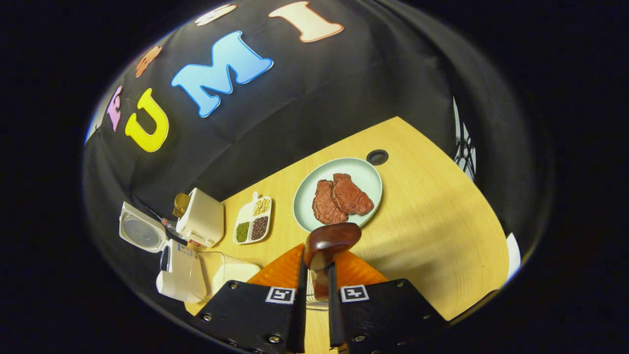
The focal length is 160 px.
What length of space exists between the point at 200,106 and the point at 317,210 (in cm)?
58.3

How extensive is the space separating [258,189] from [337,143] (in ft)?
1.050

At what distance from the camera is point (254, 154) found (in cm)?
57.1

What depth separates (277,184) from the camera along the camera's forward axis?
0.485m

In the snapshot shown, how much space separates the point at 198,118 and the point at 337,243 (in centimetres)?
65.4

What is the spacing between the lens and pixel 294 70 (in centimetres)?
37.4

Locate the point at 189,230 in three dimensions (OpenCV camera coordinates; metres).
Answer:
(-0.408, 0.183, 0.367)

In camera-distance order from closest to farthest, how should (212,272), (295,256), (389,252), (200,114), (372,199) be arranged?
(295,256)
(389,252)
(372,199)
(212,272)
(200,114)

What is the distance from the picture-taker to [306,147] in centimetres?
56.7

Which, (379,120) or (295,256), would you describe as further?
(379,120)

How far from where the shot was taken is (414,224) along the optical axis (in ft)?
0.680

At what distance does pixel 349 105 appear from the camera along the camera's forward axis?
0.460 metres

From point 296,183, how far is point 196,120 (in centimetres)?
48.7

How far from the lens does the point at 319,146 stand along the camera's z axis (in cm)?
56.5

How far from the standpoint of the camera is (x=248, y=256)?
34.6cm

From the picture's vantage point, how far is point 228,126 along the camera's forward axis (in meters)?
0.483

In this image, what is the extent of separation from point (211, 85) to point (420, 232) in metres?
0.729

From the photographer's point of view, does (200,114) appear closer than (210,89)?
No

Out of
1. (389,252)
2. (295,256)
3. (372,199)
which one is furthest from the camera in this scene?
(372,199)

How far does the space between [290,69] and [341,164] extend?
37.9 cm

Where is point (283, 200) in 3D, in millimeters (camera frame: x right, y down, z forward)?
(-85, 60, 419)

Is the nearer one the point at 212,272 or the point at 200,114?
the point at 212,272

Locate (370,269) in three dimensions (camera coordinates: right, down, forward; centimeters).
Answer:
(4.0, 7.3, 9.2)
